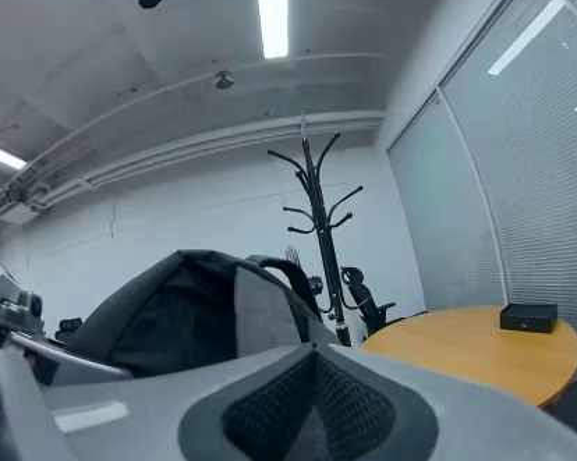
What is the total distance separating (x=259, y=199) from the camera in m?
2.534

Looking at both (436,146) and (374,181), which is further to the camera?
(374,181)

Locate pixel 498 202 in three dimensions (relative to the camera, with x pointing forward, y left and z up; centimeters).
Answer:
(96.3, -133.0, 20.5)

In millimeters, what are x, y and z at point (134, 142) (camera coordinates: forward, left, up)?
(2372, 2010, 1145)

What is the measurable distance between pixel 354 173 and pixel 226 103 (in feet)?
5.893

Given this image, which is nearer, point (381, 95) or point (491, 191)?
point (491, 191)

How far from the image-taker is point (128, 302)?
0.494ft

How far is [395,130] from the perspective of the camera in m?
1.998

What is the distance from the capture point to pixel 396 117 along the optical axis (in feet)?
6.262

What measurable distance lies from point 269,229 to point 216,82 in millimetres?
1561

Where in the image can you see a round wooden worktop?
[480,360]

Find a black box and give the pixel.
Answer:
(528,315)

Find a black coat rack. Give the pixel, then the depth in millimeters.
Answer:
(315, 215), 779 millimeters

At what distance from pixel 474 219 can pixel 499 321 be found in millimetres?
827

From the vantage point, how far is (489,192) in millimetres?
1018

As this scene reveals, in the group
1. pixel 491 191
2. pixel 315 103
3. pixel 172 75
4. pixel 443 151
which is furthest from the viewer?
pixel 315 103

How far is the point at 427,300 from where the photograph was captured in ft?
6.336

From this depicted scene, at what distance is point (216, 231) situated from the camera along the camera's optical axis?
2492 millimetres

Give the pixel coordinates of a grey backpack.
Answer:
(180, 312)

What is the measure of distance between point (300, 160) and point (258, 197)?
2.299 ft

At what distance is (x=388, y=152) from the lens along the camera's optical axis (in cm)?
229.0
